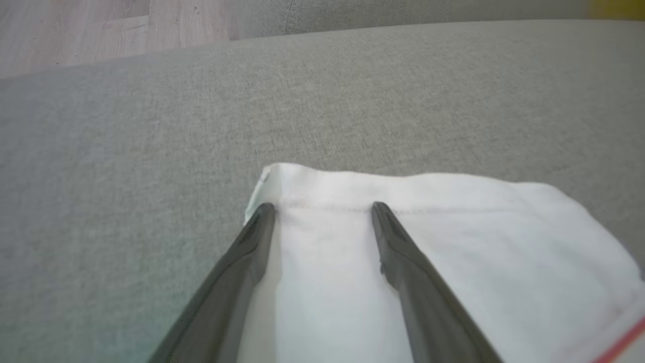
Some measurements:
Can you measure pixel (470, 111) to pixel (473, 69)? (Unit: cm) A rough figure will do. roughly 4 cm
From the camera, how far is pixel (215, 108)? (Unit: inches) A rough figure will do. Estimated at 5 in.
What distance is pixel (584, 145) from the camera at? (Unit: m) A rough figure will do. Close to 0.13 m.
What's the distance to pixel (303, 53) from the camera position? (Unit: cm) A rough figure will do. Roughly 16 cm.
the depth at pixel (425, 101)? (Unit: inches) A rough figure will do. Maybe 6 in.
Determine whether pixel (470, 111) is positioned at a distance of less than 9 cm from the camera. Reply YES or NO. NO
